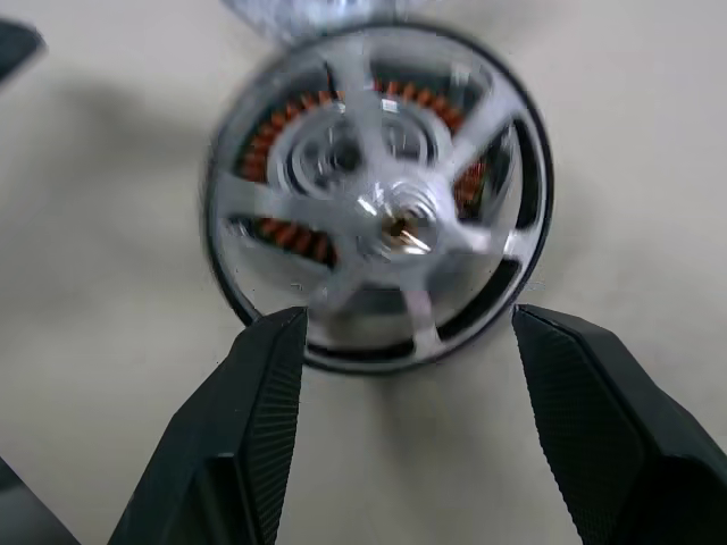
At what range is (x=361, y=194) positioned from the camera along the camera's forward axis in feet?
0.39

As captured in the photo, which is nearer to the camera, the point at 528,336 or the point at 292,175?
the point at 528,336

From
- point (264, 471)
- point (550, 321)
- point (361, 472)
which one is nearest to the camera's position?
point (264, 471)

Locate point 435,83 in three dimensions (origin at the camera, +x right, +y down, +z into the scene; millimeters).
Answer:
(24, -61, 145)

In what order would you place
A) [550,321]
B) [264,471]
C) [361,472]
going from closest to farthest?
[264,471] → [550,321] → [361,472]

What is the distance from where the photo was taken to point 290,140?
0.476 feet

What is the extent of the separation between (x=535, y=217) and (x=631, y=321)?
0.137 feet

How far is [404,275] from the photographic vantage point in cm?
11.1

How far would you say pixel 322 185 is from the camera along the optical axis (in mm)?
132

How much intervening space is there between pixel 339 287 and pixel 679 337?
0.333 feet

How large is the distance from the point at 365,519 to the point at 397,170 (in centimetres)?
8.9

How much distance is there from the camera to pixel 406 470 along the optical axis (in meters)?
0.12

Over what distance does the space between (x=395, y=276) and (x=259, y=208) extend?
1.91 inches

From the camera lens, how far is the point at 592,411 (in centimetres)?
6.9

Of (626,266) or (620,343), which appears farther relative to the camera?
(626,266)

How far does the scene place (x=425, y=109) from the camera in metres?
0.14

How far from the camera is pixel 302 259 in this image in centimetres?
12.3

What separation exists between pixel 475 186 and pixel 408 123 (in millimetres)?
33

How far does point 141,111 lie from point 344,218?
135 mm

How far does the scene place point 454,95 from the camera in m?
0.14

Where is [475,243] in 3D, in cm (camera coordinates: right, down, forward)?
(3.0, -0.8, 11.8)

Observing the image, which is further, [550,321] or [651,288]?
[651,288]

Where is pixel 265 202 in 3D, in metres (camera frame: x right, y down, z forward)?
(-0.028, -0.021, 0.134)
